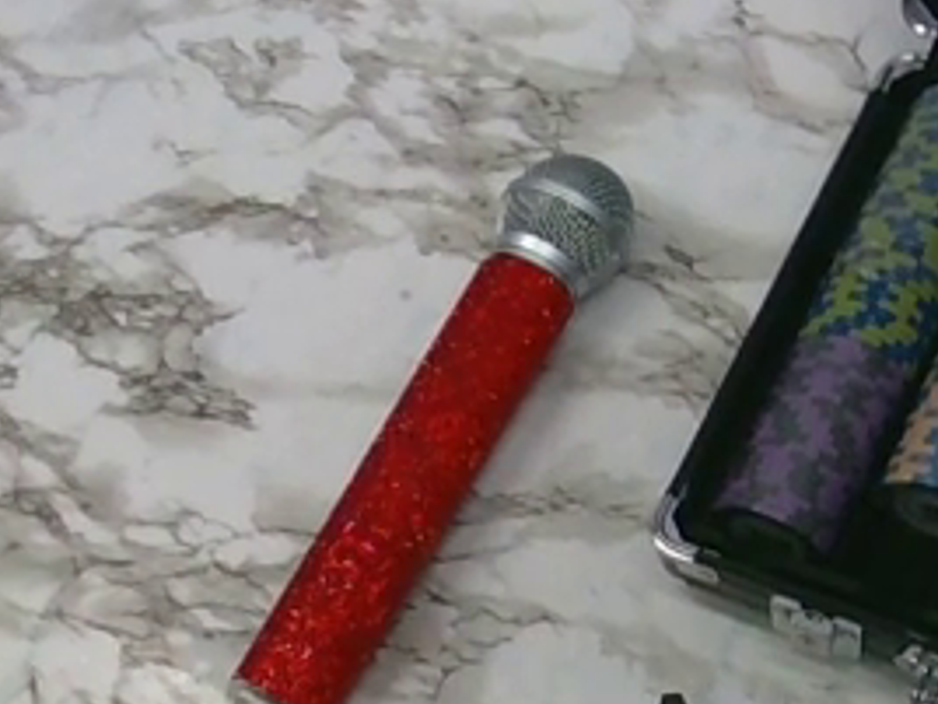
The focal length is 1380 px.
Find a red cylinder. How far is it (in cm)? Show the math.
Position in the image: (351, 586)
Endpoints: (362, 459), (452, 513)
Span in pixels = sqrt((452 - 362)^2 + (513 - 459)^2) = 105 px
Real span ≈ 3.7 cm
Distance from the camera = focal length * real span / span in pixels = 1380 * 3.7 / 105 = 48.6 cm
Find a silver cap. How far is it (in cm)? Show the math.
Position in the image: (568, 211)
Endpoints: (515, 183), (627, 255)
Span in pixels = sqrt((627 - 515)^2 + (255 - 183)^2) = 133 px
Real span ≈ 4.8 cm
Distance from the camera = focal length * real span / span in pixels = 1380 * 4.8 / 133 = 49.8 cm
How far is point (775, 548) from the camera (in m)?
0.433
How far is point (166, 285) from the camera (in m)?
0.605
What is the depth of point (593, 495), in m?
0.498
